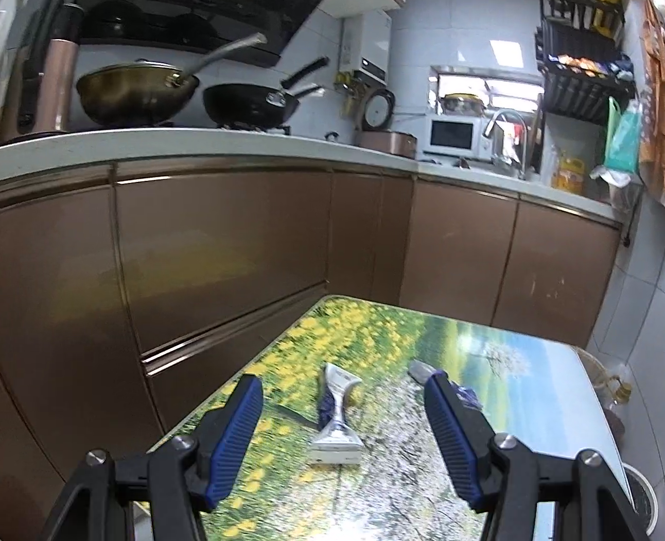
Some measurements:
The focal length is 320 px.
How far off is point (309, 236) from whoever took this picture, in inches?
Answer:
Maybe 31.5 in.
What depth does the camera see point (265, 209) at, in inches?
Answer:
It's about 25.7 in away.
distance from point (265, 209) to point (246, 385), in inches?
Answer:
About 23.0 in.
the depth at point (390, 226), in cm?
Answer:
About 120.4 cm from the camera.
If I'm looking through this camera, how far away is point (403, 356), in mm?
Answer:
Maybe 506 mm.
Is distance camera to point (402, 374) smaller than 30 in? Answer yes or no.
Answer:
Yes.
